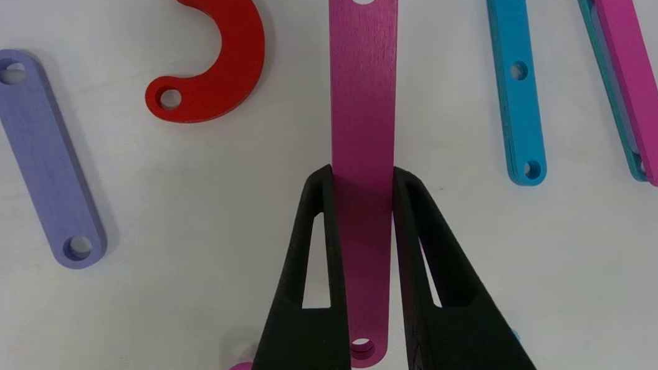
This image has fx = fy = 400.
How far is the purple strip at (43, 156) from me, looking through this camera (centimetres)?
I'd estimate 15.6 cm.
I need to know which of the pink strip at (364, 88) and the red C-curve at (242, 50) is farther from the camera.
The red C-curve is further away.
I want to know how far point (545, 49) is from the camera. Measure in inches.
Close to 8.5 in.
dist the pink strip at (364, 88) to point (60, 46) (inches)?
My estimate is 5.3 in.
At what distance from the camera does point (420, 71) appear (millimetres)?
I'd estimate 199 mm.
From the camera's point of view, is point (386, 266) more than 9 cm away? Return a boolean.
true
